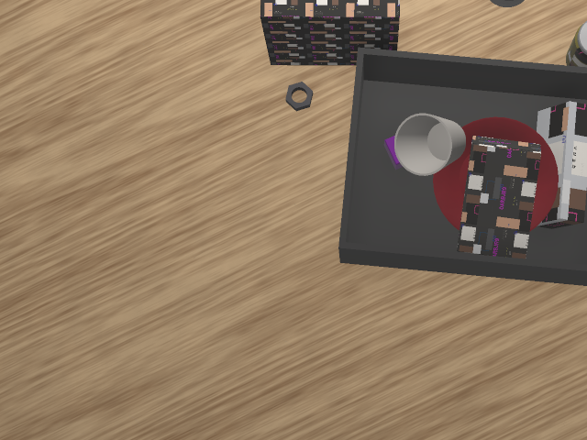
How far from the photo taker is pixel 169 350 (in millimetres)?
2712

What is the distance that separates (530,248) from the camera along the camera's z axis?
8.895 ft

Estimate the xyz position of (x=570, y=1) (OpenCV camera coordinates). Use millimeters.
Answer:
(436, -344, 2771)

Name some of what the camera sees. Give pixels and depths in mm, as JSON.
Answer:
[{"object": "nut", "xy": [295, 88], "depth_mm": 2749}]

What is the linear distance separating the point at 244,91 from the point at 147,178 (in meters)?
0.20

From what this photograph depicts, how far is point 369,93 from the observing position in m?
2.76

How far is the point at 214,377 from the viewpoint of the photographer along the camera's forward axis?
2703 millimetres

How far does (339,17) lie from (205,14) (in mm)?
367

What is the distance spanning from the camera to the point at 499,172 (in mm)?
2546

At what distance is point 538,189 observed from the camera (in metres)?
2.64

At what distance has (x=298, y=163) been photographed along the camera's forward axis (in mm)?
2749

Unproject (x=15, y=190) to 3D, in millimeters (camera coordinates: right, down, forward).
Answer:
(-436, -47, 2760)

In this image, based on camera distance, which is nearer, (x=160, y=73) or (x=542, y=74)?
(x=542, y=74)

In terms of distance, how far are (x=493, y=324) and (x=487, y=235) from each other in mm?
191

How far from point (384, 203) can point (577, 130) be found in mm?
317

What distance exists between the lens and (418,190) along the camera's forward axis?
2.73m
